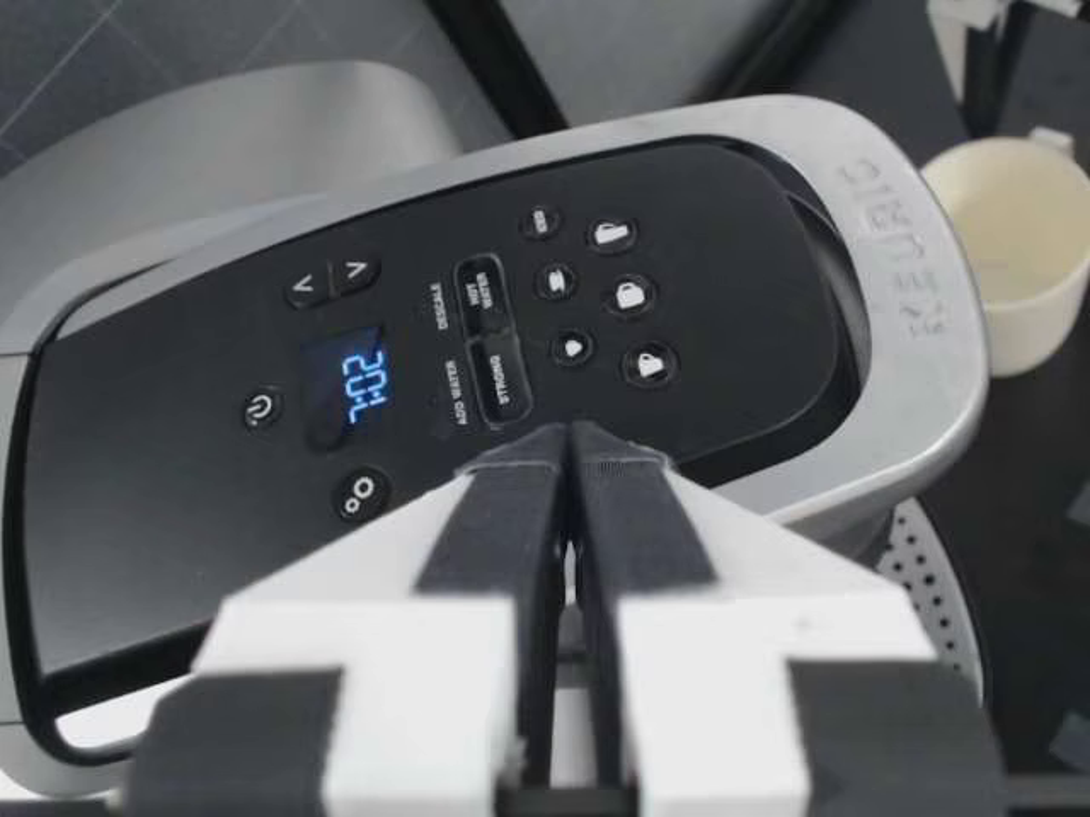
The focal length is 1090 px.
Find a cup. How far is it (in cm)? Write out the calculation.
Position in the image: (1012, 196)
Edge pixels: (992, 138), (1062, 340)
Size in pixels = √((1062 - 992)² + (340 - 138)²) = 214 px
True size ≈ 8.7 cm
Depth = focal length × true size / size in pixels = 1090 × 8.7 / 214 = 44.3 cm
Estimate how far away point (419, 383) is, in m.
0.212
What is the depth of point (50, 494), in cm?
22.9
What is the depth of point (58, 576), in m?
0.220
